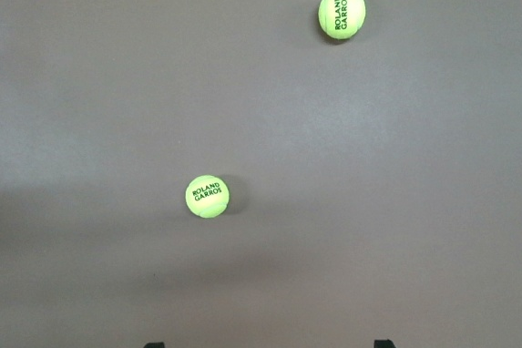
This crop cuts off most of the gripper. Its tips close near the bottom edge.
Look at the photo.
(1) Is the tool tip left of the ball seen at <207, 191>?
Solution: no
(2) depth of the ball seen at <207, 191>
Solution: 0.537 m
